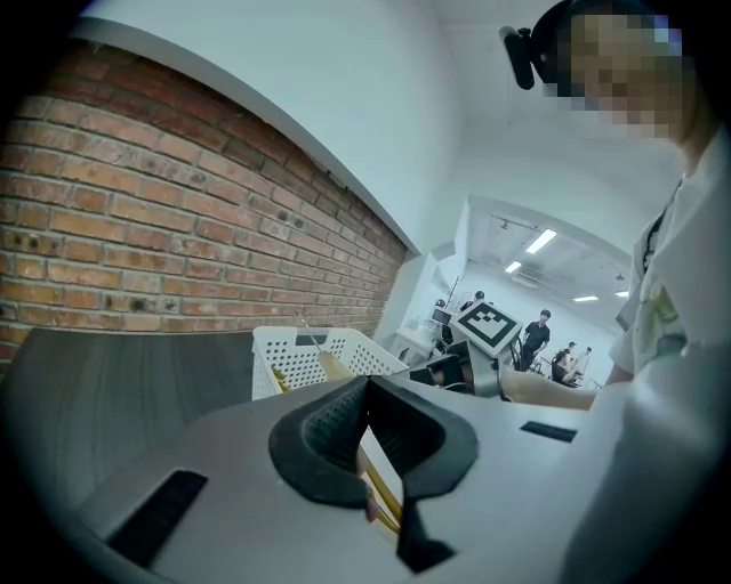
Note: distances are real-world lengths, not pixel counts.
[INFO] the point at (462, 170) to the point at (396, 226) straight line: 115.7 cm
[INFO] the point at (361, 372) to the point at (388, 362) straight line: 8.4 cm
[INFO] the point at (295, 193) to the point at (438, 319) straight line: 258.0 cm
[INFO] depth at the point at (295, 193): 54.4 cm
